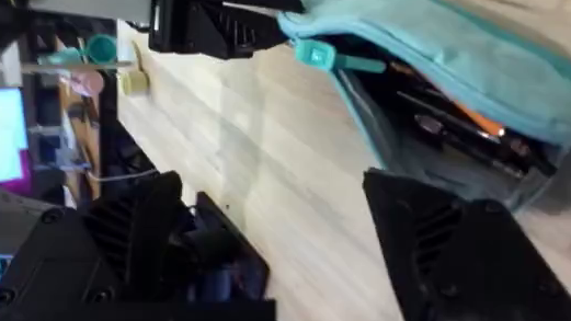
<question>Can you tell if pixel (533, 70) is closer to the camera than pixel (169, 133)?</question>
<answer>yes</answer>
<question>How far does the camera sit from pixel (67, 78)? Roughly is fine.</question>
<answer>78 centimeters</answer>
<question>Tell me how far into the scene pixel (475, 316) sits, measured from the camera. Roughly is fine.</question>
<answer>10 centimeters</answer>
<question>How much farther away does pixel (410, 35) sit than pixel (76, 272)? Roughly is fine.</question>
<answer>11 centimeters</answer>
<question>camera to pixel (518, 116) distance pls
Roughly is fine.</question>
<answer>20 centimeters</answer>
